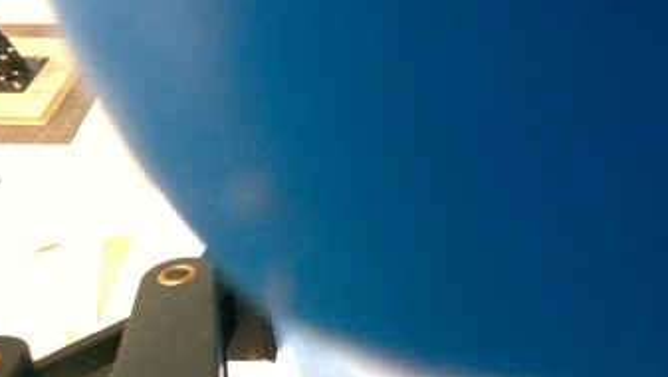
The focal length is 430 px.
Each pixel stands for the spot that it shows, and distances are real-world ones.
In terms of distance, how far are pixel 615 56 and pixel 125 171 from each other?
1.096ft

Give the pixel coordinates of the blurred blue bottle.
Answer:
(484, 133)

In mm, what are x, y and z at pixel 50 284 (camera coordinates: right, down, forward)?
(-170, 57, 269)

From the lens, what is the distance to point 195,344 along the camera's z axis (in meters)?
0.063

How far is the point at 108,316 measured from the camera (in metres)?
0.256

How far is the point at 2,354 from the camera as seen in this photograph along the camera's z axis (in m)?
0.065

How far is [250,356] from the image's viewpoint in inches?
3.33

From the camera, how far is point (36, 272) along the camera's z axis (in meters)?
0.275

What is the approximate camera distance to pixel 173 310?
7.1 cm

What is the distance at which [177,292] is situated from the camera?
0.250ft

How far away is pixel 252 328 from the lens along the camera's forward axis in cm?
8.3

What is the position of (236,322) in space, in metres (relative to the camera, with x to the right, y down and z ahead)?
(-0.018, 0.025, 0.084)
